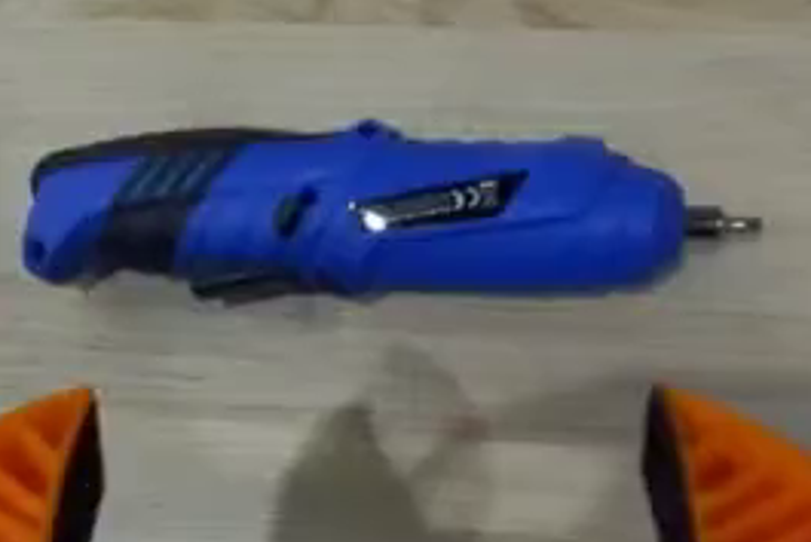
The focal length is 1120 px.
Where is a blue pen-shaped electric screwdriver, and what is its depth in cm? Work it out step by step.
Pixel: (255, 212)
Edges: (28, 216), (683, 204)
Span in pixels = √((683 - 28)² + (216 - 204)²) = 655 px
True span ≈ 19.8 cm
Distance from the camera = focal length × true span / span in pixels = 1120 × 19.8 / 655 = 33.9 cm
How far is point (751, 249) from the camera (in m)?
0.357
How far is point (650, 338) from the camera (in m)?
0.358
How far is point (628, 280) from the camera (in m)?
0.332
